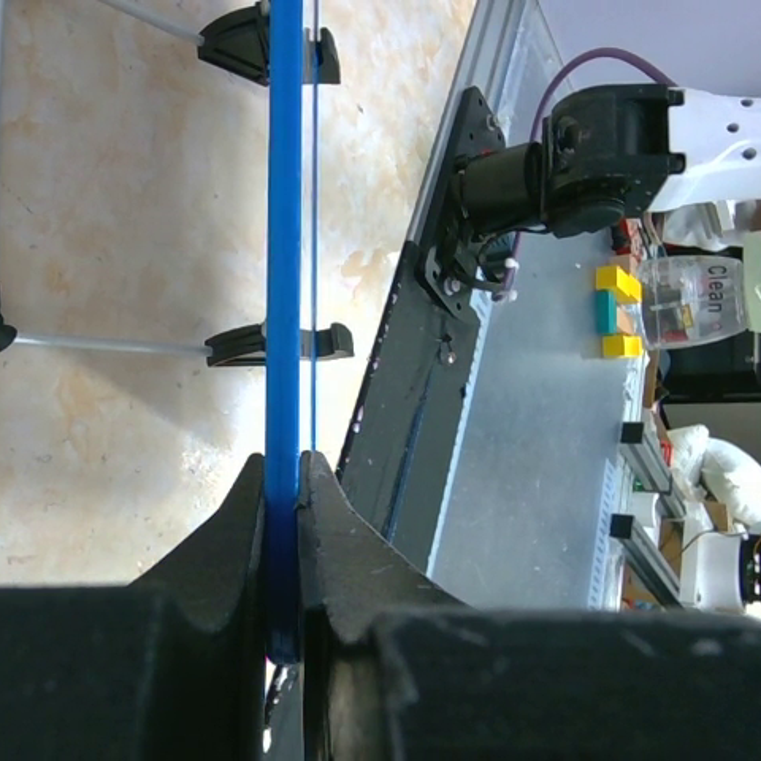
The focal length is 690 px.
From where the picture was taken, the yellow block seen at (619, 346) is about 0.817 m away.
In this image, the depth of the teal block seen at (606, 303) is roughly 0.812 m.
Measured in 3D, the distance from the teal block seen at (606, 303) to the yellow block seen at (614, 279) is 0.029 m.
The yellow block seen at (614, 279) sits 0.808 m from the camera.
